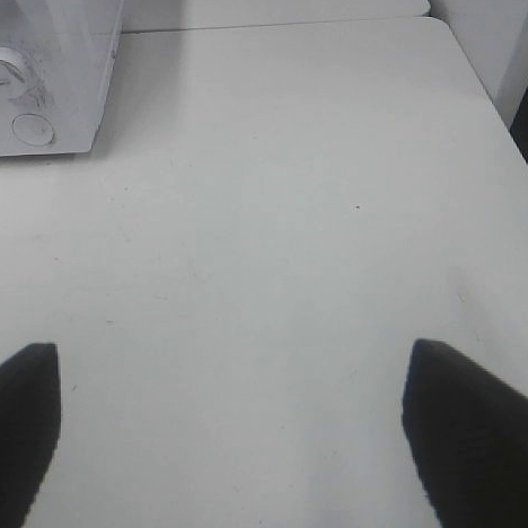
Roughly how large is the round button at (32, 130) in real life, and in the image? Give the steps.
Real size ~ 3.6 cm
Endpoints: (12, 130), (53, 130)
Size in pixels = 53 - 12 = 41 px
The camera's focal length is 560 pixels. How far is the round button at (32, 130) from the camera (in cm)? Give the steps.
Depth = focal length * real size / size in pixels = 560 * 3.6 / 41 = 49.2 cm
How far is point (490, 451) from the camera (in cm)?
8.8
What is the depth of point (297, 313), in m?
0.420
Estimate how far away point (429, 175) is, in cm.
51.2
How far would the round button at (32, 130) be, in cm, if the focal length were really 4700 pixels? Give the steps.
Depth = focal length * real size / size in pixels = 4700 * 3.6 / 41 = 412.7 cm
